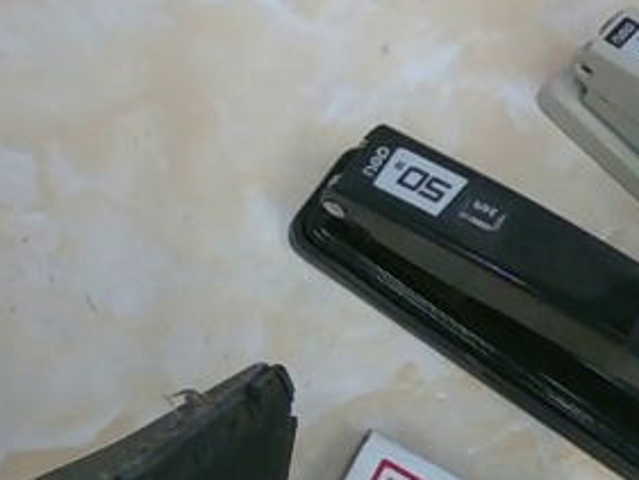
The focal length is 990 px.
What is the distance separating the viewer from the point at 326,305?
27.2 centimetres

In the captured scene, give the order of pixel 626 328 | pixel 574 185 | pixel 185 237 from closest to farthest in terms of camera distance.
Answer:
pixel 626 328, pixel 185 237, pixel 574 185

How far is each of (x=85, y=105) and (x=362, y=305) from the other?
0.089m

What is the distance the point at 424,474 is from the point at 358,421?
2.4 centimetres

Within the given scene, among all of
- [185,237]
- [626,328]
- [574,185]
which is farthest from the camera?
[574,185]

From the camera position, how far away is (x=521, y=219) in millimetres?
240

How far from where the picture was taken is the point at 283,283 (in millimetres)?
272

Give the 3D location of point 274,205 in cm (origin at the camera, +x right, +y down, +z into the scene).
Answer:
(-1.1, -0.9, 27.9)

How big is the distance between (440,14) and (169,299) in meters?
0.121

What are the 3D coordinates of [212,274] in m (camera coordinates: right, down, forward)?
(-0.026, 0.009, 0.270)

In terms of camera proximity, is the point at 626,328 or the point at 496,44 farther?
the point at 496,44

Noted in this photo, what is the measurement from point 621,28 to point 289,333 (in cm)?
13.2

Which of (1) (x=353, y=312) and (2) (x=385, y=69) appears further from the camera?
(2) (x=385, y=69)

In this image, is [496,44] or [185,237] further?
[496,44]

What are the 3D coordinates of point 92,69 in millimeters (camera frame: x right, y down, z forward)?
(-58, -45, 284)

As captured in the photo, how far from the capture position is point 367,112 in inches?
11.55

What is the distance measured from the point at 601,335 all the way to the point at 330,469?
78 millimetres

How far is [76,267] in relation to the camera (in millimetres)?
266

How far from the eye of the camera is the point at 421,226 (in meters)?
0.240

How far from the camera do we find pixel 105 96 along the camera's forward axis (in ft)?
0.926

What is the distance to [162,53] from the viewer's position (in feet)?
0.948

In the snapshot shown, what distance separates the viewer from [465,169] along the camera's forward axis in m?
0.248
